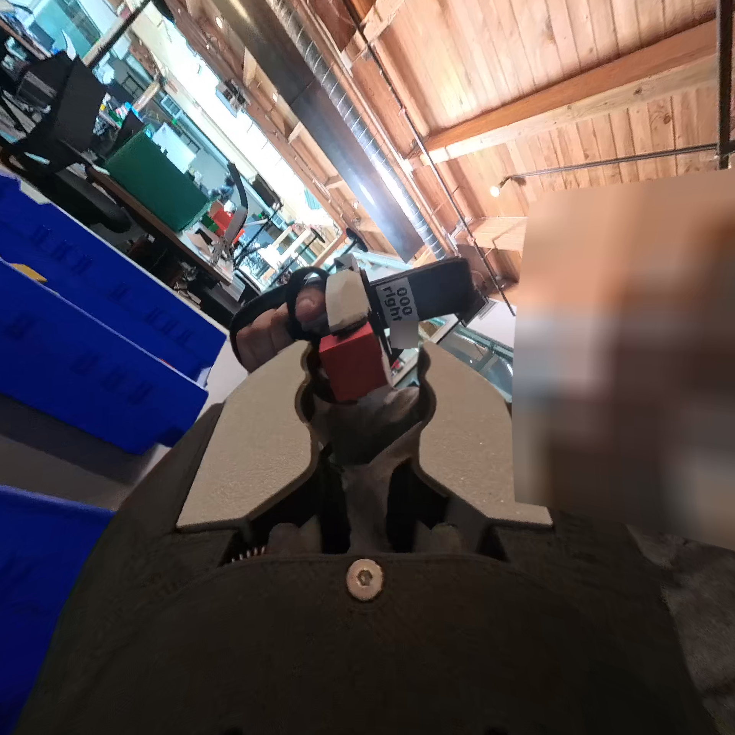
Q1. Pixel <39, 174> and the red block seen at <352, 368>: which one is nearer to the camera? Reply in plain English.
A1. Of pixel <39, 174> and the red block seen at <352, 368>, the shallower in depth is the red block seen at <352, 368>.

Q2. How much distance separates the camera from pixel <502, 198>? Reply in plain English.
A2. The camera sees pixel <502, 198> at a depth of 3.75 m.

Q3. How far apart are the red block seen at <352, 368> and pixel <47, 61> in real space, point to point? Reply in plain English.
A3. The red block seen at <352, 368> and pixel <47, 61> are 5.01 m apart.

Q4. Give the 3D distance separating pixel <39, 174> and pixel <329, 25>. Reply in plain English.
A4. A string stretched from pixel <39, 174> to pixel <329, 25> would measure 3.35 m.

Q5. Pixel <332, 314> from pixel <301, 512>, distance? Reply in plain English.
A5. Taking depth into account, pixel <332, 314> and pixel <301, 512> are 0.09 m apart.

Q6. Would pixel <381, 167> be more than 3 m from the camera in this shot? True or false?
A6. True.

